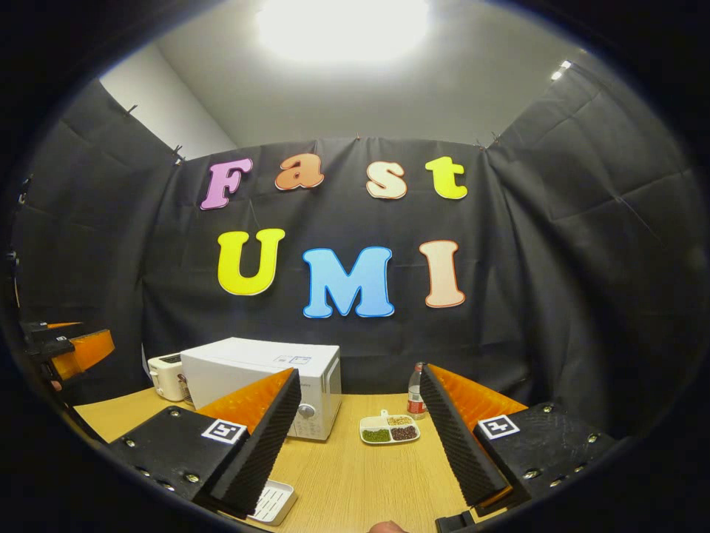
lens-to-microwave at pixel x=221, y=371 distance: 464 millimetres
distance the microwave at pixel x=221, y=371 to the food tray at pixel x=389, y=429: 467 millimetres
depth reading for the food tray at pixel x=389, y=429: 485 millimetres
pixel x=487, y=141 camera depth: 1041 millimetres
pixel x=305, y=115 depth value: 2027 millimetres
